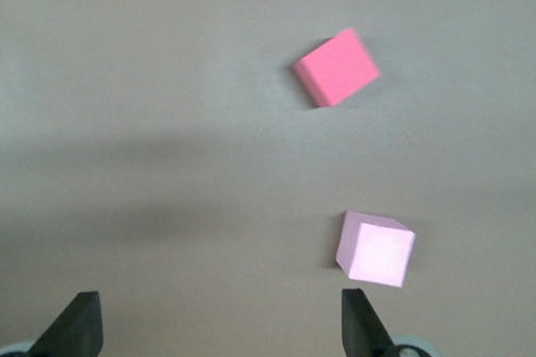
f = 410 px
Prompt: Compute the distance from the fingertips to the loose pink cube at (375, 249). Report lengths in cm. Answer in JSON.
Response: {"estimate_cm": 31.2}

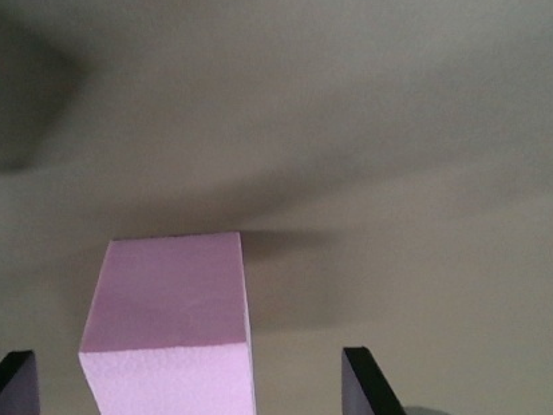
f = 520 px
Prompt: Compute the distance from the fingertips to the pink block at (173, 338). Report lengths in cm. Answer in JSON.
Response: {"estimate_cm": 1.7}

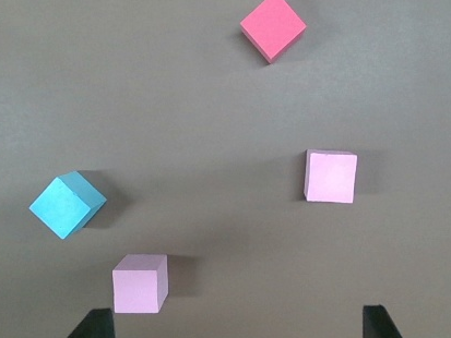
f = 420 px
Prompt: Compute the distance from the fingertips to the pink block at (140, 281). Report lengths in cm. Answer in JSON.
Response: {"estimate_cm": 43.3}

